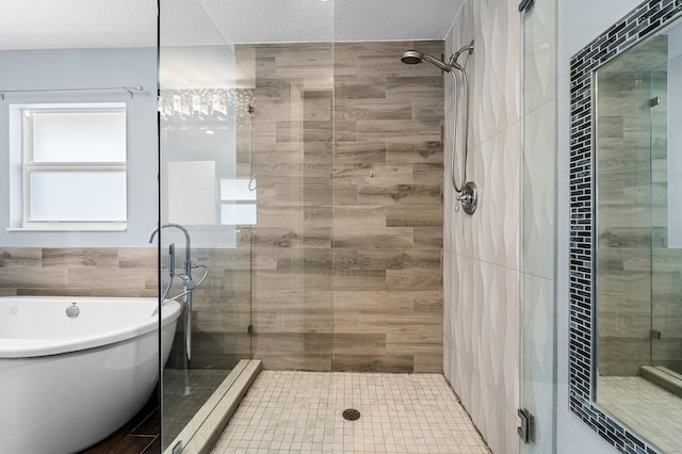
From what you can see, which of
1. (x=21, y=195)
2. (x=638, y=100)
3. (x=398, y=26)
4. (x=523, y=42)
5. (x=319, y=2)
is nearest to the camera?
(x=638, y=100)

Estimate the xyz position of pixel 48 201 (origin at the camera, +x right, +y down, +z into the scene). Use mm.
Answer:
(-2313, -198, 2775)

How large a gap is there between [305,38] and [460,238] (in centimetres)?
138

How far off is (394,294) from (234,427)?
52.1 inches

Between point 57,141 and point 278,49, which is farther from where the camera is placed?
point 57,141

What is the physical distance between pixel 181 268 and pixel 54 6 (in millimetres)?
2035

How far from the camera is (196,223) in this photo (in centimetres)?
155

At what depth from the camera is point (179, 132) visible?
146 centimetres

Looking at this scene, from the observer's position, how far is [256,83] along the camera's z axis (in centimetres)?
158

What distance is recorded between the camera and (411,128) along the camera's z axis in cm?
246

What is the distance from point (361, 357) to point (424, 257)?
834mm

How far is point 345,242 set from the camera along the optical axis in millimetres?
2459

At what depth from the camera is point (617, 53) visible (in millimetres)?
850

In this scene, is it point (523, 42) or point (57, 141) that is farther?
point (57, 141)

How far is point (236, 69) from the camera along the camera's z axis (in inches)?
64.0

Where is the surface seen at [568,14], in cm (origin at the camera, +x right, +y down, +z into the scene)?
(67, -62, 103)

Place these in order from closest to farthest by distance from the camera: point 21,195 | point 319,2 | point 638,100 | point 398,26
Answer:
point 638,100, point 319,2, point 398,26, point 21,195

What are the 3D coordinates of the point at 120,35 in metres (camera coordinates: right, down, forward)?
(-1.55, -1.35, 2.48)

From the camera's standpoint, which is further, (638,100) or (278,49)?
(278,49)

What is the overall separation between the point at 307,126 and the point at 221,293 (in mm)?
878

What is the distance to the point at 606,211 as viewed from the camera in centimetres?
90

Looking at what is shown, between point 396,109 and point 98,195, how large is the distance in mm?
2398

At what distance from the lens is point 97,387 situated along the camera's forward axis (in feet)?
5.48
